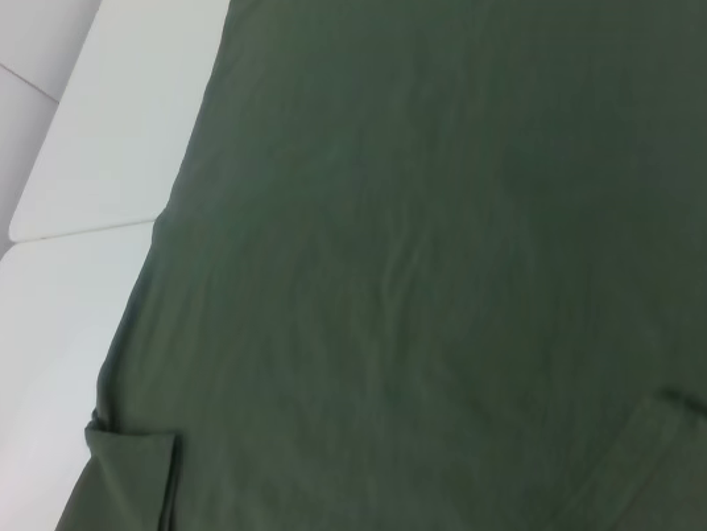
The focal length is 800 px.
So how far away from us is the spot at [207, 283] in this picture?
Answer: 571 mm
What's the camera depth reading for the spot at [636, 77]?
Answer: 414 mm
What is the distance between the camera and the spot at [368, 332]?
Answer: 451 mm
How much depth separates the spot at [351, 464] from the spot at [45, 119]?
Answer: 499 mm
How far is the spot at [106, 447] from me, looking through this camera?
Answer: 548 mm
